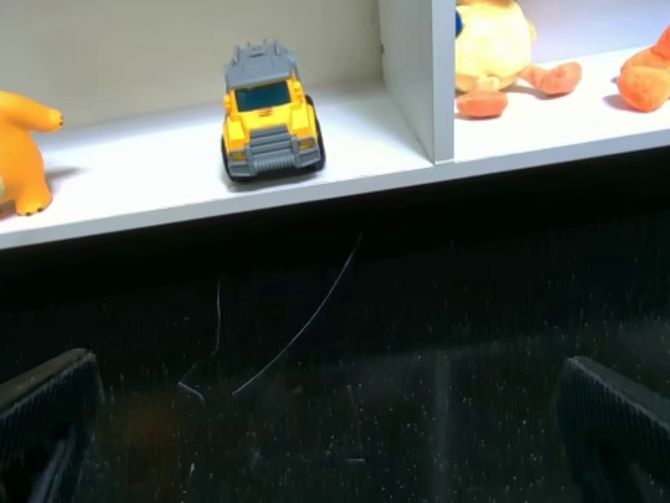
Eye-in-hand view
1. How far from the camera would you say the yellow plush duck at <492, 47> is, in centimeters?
~32.5cm
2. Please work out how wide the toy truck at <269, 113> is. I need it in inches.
~2.2in
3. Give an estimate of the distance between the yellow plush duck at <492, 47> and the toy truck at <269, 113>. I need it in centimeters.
~16.5cm
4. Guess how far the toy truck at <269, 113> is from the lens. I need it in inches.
~11.3in
